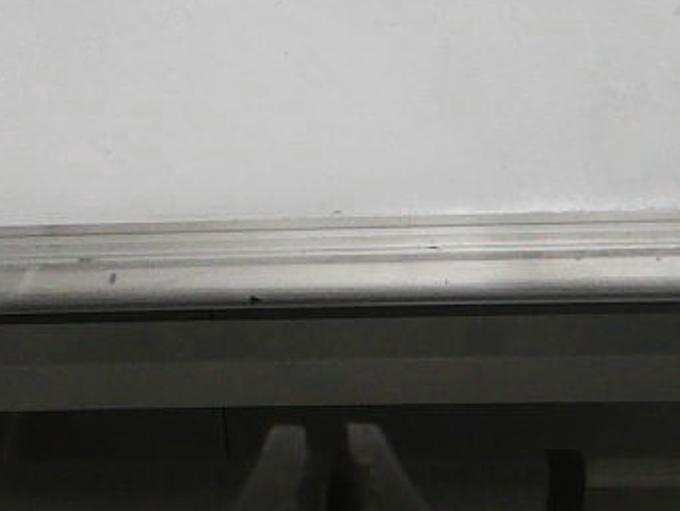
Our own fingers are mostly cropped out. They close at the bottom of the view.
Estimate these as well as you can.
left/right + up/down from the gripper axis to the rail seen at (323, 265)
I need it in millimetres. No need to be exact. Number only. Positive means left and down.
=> -2, 21
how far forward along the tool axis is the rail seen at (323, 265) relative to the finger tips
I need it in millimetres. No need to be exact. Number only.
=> 119
